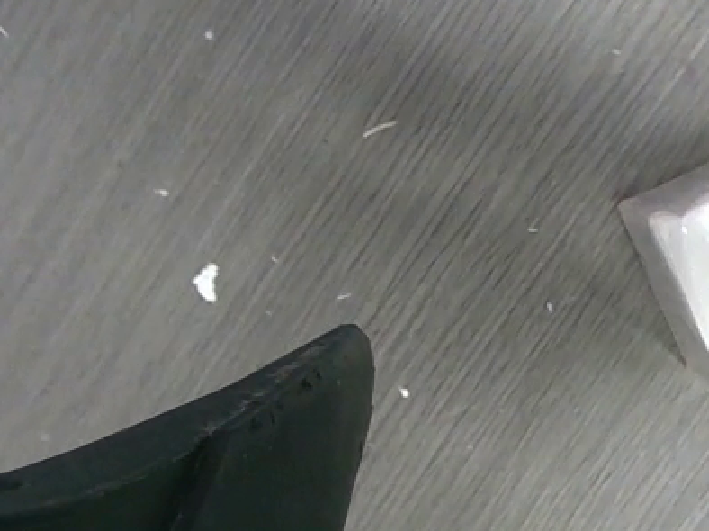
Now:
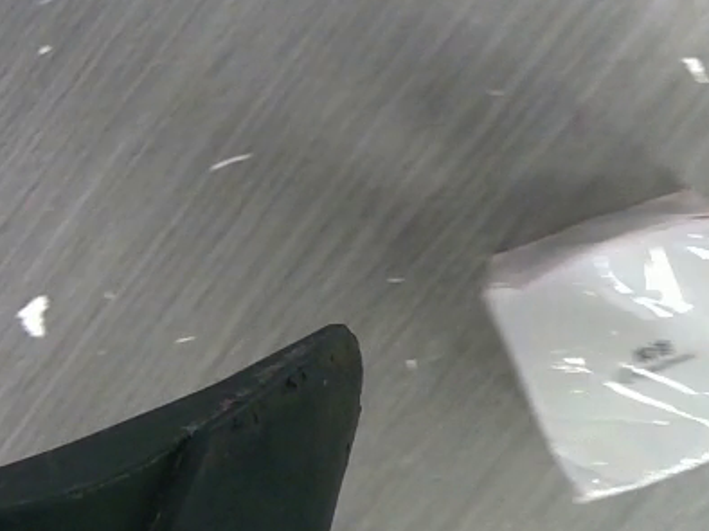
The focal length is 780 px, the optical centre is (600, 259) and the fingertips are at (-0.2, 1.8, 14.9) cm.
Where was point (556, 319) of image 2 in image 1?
out of view
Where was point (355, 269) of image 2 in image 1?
[495, 222]
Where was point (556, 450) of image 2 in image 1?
out of view
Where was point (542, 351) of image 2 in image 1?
[698, 273]
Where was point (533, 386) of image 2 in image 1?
[691, 303]
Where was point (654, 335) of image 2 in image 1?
out of view
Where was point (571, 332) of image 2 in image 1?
out of view
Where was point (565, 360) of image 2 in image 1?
out of view
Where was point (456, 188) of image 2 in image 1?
[584, 141]
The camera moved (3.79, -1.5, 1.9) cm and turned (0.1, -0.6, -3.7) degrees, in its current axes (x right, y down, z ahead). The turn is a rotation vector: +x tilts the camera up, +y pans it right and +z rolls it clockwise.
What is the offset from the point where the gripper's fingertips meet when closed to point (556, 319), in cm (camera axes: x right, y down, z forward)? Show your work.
In image 1: out of view, so can't triangulate
Depth ≈ 16.5 cm
Right of the camera = (x − centre x) × depth / focal length = (556 − 600) × 16.5 / 780 = -0.9 cm
Down from the camera = (y − centre y) × depth / focal length = (319 − 259) × 16.5 / 780 = 1.3 cm
From the fingertips = (right, down, depth) − fingertips = (-0.9, 1.3, 16.5) − (-0.2, 1.8, 14.9) = (-0.7, -0.5, 1.6) cm
If I closed now, would that point be between the fingertips? maybe
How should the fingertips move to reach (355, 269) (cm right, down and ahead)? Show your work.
In image 1: (495, 222)
Lens distortion: small
With the camera's turn undone = (495, 222) rotated by (-0.1, 0.6, 3.7) degrees = (506, 217)
Parallax in x = 506 − 355 = 151 px
Pixels from centre = 506 − 600 = -94 px
Depth = (focal length × move right − pixels from centre × move ahead) / parallax = (780 × 3.79 − (-94) × 1.9) / 151 = (2956.2 − (-178.6)) / 151 = 3134.8 / 151 = 20.8 cm
Right of the camera = (x − centre x) × depth / focal length = (355 − 600) × 20.8 / 780 = -6.5 cm
Down from the camera = (y − centre y) × depth / focal length = (269 − 259) × 20.8 / 780 = 0.3 cm
From the fingertips = (right, down, depth) − fingertips = (-6.5, 0.3, 20.8) − (-0.2, 1.8, 14.9) = (-6.3, -1.5, 5.9) cm
If I closed now, would that point be between the fingertips? no
